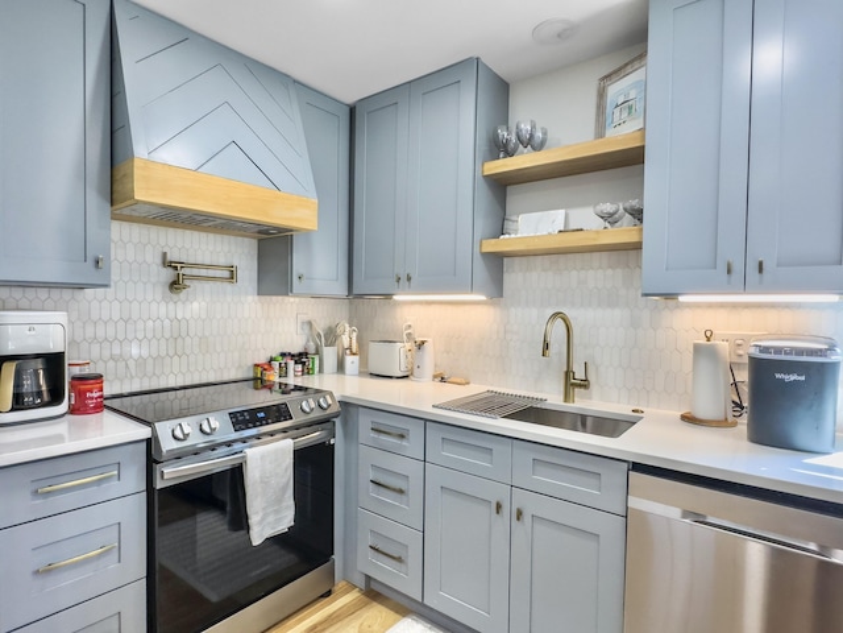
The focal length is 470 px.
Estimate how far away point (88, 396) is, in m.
1.748
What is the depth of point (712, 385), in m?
1.700
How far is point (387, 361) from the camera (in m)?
2.682
